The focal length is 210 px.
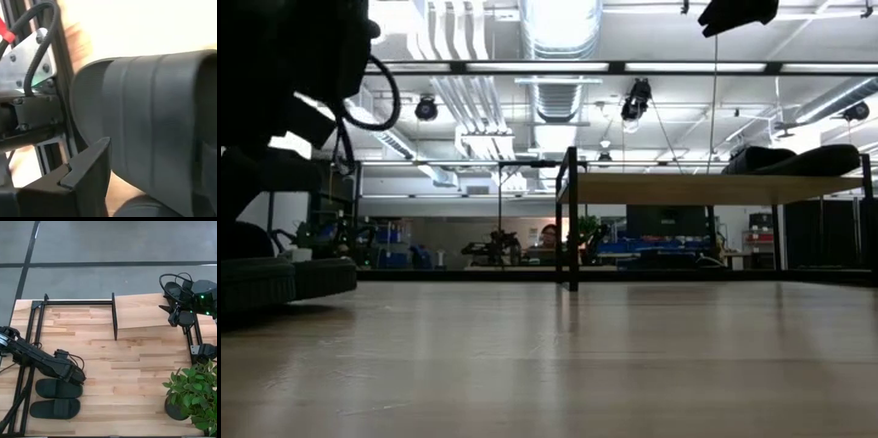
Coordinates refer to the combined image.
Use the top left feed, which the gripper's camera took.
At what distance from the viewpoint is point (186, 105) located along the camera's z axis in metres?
0.10

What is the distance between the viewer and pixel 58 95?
0.22 meters

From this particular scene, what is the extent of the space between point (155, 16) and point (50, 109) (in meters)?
0.13

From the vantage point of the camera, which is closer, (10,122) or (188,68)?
(188,68)

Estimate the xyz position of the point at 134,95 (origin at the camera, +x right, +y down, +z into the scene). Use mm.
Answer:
(16, -7, 122)

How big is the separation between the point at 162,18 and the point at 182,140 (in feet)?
0.36

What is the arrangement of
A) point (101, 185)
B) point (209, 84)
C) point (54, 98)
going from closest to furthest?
point (101, 185) → point (209, 84) → point (54, 98)

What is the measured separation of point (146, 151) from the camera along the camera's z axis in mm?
123

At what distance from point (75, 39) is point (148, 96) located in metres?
0.14

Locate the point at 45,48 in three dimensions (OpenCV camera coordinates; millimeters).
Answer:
(-55, -54, 194)

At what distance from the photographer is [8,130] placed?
0.18m

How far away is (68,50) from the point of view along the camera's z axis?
234 mm

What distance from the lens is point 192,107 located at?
0.310 feet

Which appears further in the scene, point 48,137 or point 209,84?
point 48,137

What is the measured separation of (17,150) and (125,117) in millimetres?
255

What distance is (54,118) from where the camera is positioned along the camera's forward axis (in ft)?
0.68

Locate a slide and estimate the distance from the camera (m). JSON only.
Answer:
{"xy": [172, 121], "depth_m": 0.103}

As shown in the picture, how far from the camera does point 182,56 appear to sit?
0.340 feet
